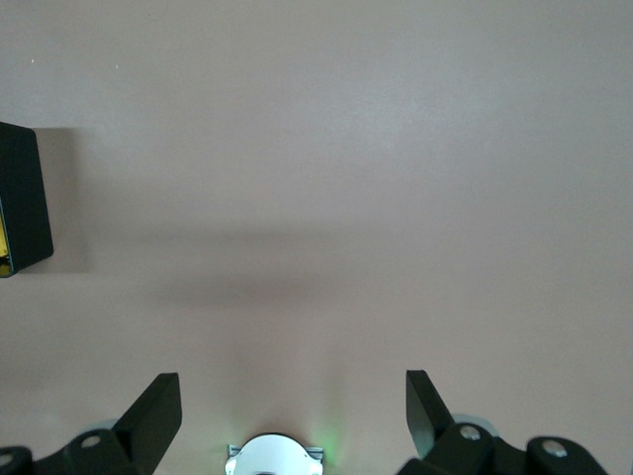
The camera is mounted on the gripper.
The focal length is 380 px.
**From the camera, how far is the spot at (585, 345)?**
approximately 66.9 centimetres

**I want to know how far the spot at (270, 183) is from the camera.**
approximately 64.0 centimetres

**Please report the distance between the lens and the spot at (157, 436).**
approximately 12.9 centimetres

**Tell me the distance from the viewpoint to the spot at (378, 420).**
approximately 71.8 centimetres

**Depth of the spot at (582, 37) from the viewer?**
approximately 57.4 centimetres

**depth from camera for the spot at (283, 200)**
approximately 64.4 centimetres

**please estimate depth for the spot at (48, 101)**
approximately 63.0 centimetres

